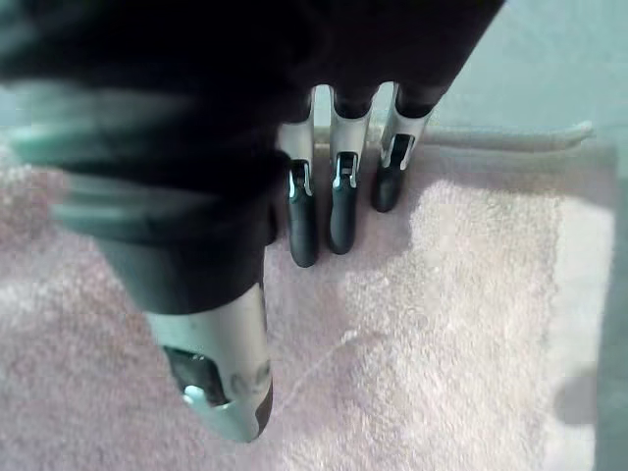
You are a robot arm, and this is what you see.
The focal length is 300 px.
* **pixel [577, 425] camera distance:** 0.166 m.
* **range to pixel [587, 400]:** 0.168 m.
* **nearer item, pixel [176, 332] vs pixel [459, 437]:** Pixel [176, 332].
